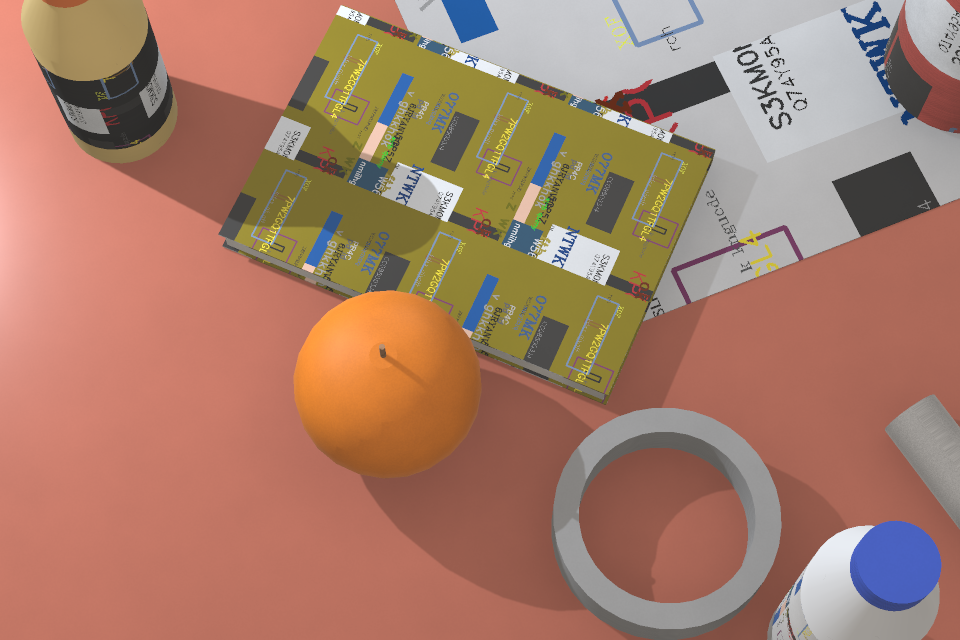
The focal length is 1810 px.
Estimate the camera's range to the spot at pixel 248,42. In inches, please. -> Around 35.1 inches
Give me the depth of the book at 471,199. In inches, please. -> Around 33.2 inches
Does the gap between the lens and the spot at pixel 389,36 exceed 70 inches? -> Nope
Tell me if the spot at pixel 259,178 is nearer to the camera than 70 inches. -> Yep
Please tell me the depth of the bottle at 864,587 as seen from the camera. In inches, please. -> Around 25.3 inches
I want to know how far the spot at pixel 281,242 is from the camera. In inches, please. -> Around 32.9 inches
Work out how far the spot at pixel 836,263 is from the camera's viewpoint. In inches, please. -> Around 33.4 inches
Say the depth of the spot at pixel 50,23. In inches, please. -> Around 30.2 inches
